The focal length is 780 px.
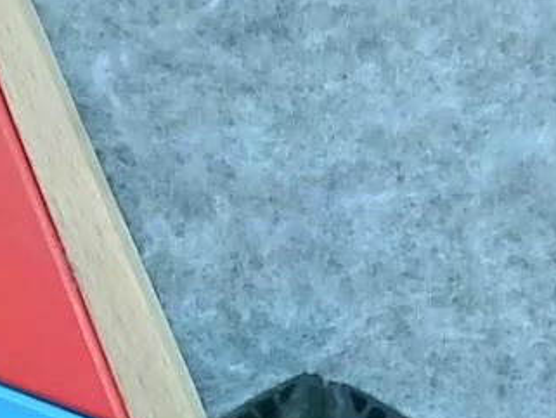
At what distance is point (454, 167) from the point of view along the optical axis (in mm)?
144

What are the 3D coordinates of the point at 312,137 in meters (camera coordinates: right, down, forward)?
(0.007, -0.014, 0.150)

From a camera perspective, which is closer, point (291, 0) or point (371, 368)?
point (371, 368)

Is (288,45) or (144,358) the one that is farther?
(288,45)

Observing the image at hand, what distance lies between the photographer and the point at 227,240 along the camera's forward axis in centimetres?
14.8

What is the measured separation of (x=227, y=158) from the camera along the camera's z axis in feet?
0.50

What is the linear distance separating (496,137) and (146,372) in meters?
0.08

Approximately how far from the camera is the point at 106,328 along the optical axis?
13.8cm

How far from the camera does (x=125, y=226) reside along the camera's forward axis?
0.15 m

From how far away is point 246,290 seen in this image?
0.474 feet

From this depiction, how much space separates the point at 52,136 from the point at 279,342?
0.06 m

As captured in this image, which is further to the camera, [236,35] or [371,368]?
[236,35]

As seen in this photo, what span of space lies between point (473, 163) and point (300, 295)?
1.59 inches

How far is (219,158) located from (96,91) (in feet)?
0.10

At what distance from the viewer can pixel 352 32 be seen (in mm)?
155

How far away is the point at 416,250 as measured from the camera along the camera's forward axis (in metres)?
0.14

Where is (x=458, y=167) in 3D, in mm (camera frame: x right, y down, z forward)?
(34, -8, 144)

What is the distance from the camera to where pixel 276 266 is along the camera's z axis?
0.14 meters

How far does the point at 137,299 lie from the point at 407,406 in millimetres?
51

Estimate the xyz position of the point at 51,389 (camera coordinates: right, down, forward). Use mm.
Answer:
(-38, 31, 137)

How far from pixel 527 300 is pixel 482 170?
0.03m
